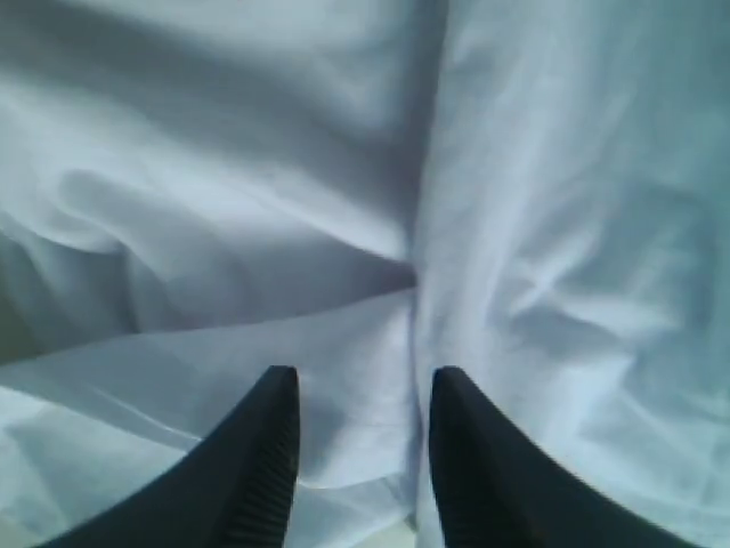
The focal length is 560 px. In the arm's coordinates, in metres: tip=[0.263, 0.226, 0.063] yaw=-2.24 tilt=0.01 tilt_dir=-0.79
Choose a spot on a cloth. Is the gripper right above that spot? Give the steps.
Cloth: at (368, 194)
Spot straight below the gripper: (365, 283)
Error right in the picture ≈ 0.000 m
Error up in the picture ≈ 0.031 m
Picture right, in the arm's axes = (cos(yaw), sin(yaw)) = (cos(-2.24), sin(-2.24)) = (-0.620, -0.784)
Picture up, in the arm's axes = (-sin(yaw), cos(yaw)) = (0.784, -0.620)
Move = error right · picture right + error up · picture up = 0.000 · (-0.620, -0.784) + 0.031 · (0.784, -0.620) = (0.024, -0.019) m
Target = tip + move = (0.263, 0.226) + (0.024, -0.019) = (0.287, 0.207) m
Distance to move = √(0.024² + (-0.019)²) = 0.031 m
Lined up (within 0.02 m)? 0.031 ≥ 0.02, so no
